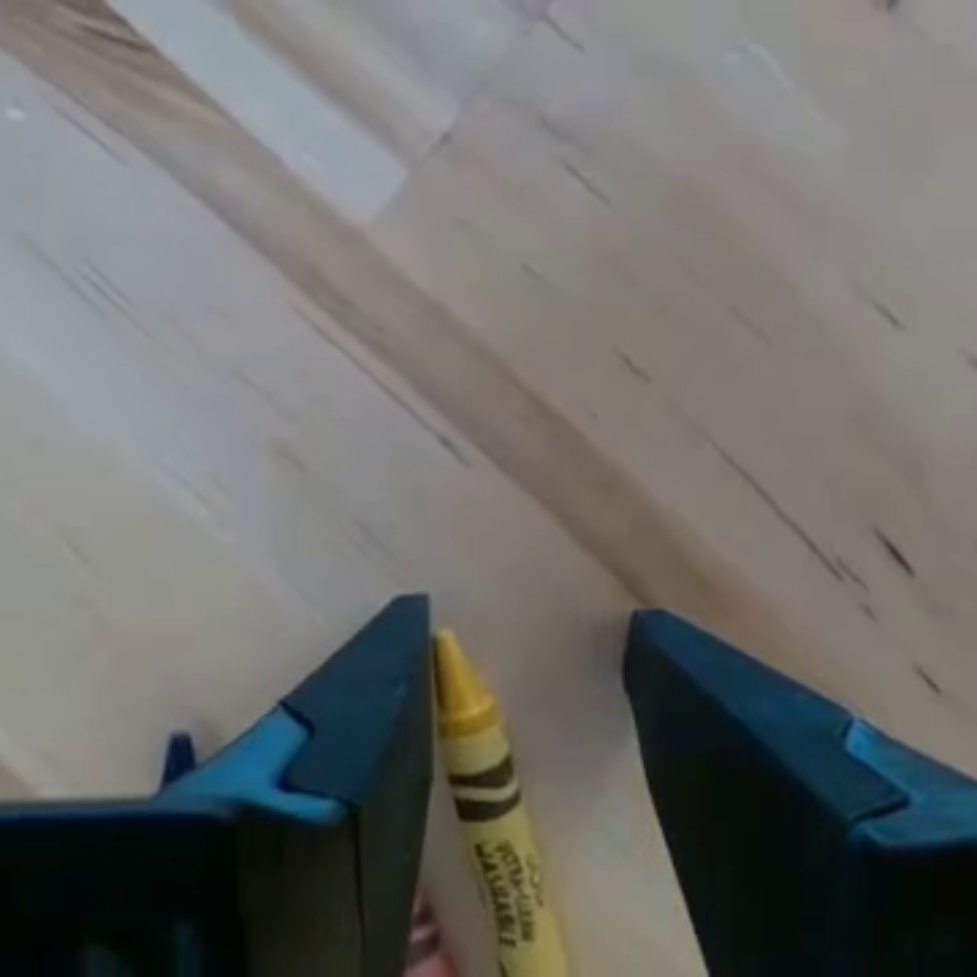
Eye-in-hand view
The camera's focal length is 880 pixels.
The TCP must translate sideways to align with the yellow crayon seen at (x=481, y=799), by 0.009 m to the left.
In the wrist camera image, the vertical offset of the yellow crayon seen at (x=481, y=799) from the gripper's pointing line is 0.016 m down.
